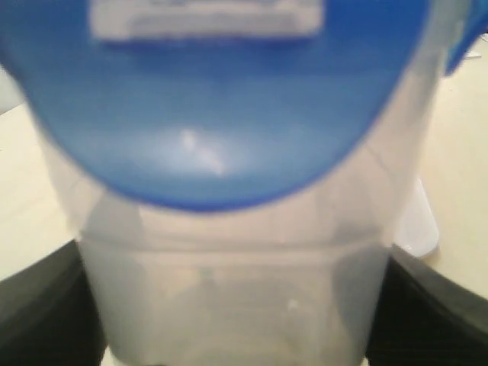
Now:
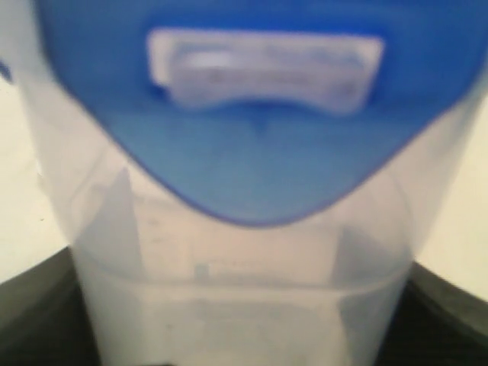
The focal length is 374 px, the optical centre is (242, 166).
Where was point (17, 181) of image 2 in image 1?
[43, 225]
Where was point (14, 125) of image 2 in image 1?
[43, 174]
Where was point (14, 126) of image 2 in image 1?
[44, 175]
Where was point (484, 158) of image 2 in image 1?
out of view
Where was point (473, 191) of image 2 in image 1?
out of view
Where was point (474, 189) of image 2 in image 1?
out of view
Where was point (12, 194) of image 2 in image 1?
[37, 237]
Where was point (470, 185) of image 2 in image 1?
out of view
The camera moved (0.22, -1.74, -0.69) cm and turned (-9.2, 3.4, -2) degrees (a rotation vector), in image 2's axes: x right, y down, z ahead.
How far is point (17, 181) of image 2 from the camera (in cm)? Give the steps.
In image 1: (43, 225)
Lens distortion: small
Corrected for the turn = (43, 225) rotated by (9.2, -3.4, 2) degrees = (15, 158)
Parallax in y = 158 - 181 = -23 px
Pixels from centre = 158 - 166 = -8 px
Depth = (focal length * move down - pixels from centre * move ahead) / parallax = (374 * (-1.74) - (-8) * (-0.69)) / (-23) = (-650.76 - 5.52) / (-23) = -656.28 / (-23) = 28.5 cm
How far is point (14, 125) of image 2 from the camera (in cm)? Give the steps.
In image 1: (43, 174)
Lens distortion: small
Corrected for the turn = (43, 174) rotated by (9.2, -3.4, 2) degrees = (12, 105)
Parallax in y = 105 - 125 = -20 px
Pixels from centre = 105 - 166 = -61 px
Depth = (focal length * move down - pixels from centre * move ahead) / parallax = (374 * (-1.74) - (-61) * (-0.69)) / (-20) = (-650.76 - 42.09) / (-20) = -692.85 / (-20) = 34.6 cm
